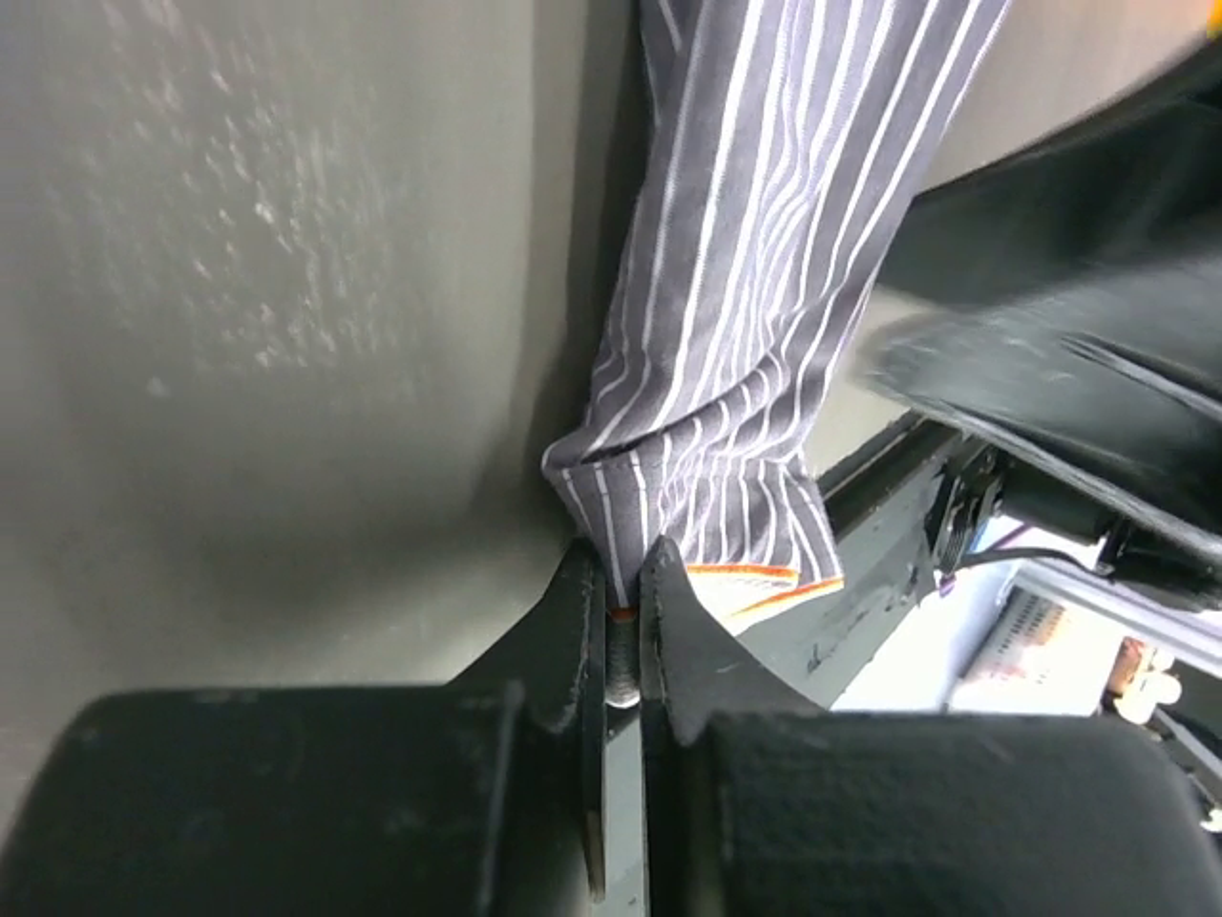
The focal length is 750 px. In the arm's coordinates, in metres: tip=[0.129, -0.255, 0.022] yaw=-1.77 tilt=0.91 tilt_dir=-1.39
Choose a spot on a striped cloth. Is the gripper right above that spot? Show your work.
Striped cloth: at (804, 113)
Going straight down, the gripper lands at: (582, 532)
Error right in the picture ≈ 0.034 m
Error up in the picture ≈ 0.078 m
Picture right, in the arm's axes = (cos(yaw), sin(yaw)) = (cos(-1.77), sin(-1.77)) = (-0.198, -0.980)
Picture up, in the arm's axes = (-sin(yaw), cos(yaw)) = (0.980, -0.198)
Move = error right · picture right + error up · picture up = 0.034 · (-0.198, -0.980) + 0.078 · (0.980, -0.198) = (0.070, -0.049) m
Target = tip + move = (0.129, -0.255) + (0.070, -0.049) = (0.199, -0.304) m
Length of the move = √(0.070² + (-0.049)²) = 0.085 m
Lined up (within 0.02 m)? 0.085 ≥ 0.02, so no
